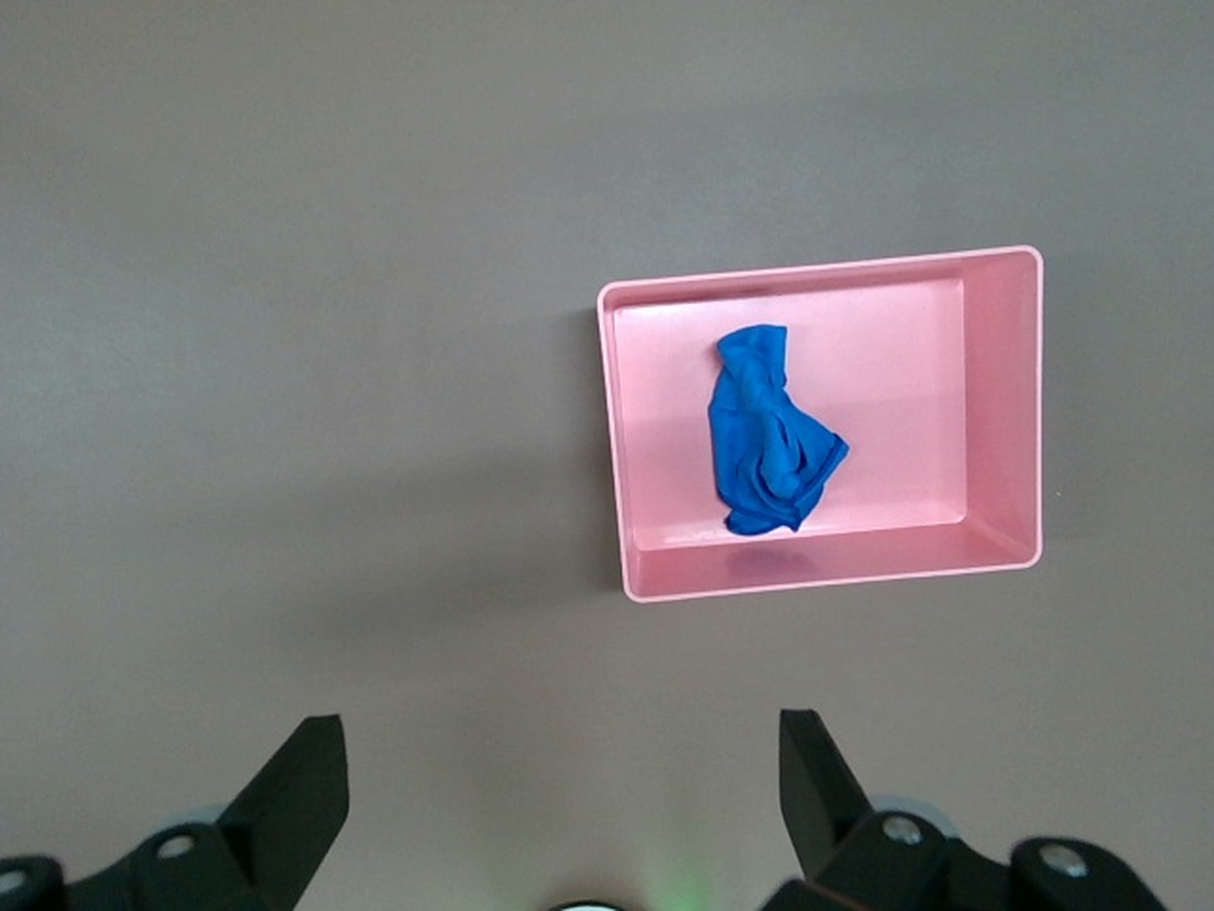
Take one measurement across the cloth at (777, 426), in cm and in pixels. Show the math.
Actual size ≈ 16.7 cm
Opposite edges: (768, 326), (787, 526)
Size in the image = √((787 - 768)² + (526 - 326)²) = 201 px
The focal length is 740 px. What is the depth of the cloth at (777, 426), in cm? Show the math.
Depth = focal length · actual size / size in the image = 740 · 16.7 / 201 = 61.5 cm
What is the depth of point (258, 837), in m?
0.12
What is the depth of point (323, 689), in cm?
67.4
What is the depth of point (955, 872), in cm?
9.9
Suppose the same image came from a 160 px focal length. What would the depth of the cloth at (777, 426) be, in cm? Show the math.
Depth = focal length · actual size / size in the image = 160 · 16.7 / 201 = 13.3 cm
